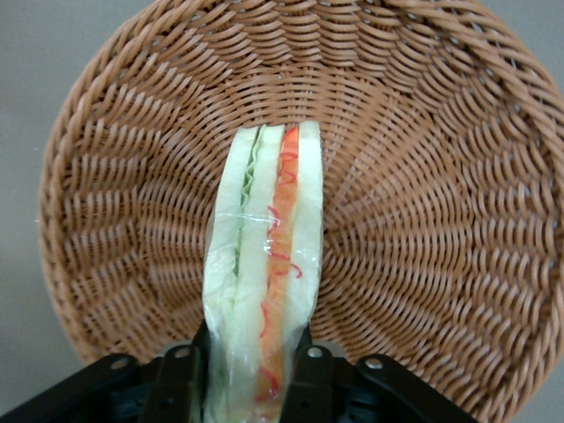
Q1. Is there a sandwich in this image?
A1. yes

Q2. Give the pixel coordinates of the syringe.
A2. I can't see the syringe here.

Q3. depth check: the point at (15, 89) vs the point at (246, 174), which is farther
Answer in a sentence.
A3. Of the point at (15, 89) and the point at (246, 174), the camera is farther from the point at (15, 89).

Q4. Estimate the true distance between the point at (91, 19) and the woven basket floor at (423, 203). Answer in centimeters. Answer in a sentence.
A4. distance from the point at (91, 19) to the woven basket floor at (423, 203) is roughly 24.0cm

